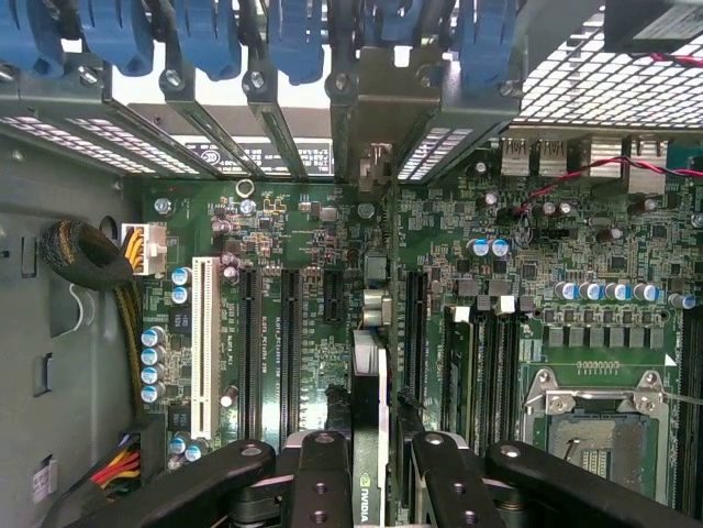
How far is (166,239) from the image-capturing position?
0.695ft

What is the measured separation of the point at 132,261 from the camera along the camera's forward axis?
185 mm

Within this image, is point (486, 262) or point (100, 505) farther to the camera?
point (486, 262)

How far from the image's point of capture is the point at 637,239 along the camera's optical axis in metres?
0.219

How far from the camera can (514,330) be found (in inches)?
8.49

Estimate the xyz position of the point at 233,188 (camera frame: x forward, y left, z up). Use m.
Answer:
(0.213, 0.058, 0.040)

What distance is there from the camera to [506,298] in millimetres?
199

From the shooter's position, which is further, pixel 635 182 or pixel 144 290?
pixel 144 290

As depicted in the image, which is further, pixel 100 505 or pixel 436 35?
pixel 100 505

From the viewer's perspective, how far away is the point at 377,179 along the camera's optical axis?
0.184m

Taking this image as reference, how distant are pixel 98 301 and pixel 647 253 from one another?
26.4 centimetres

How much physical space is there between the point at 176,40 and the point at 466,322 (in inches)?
6.47

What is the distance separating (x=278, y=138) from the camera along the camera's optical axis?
0.139m

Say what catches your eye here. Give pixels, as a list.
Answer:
- gpu [369,380]

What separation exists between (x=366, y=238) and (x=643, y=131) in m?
0.129

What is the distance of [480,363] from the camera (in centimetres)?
21.8

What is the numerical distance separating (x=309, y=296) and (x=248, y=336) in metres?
0.036

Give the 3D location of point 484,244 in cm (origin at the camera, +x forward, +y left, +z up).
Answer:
(21.0, -6.5, 1.2)
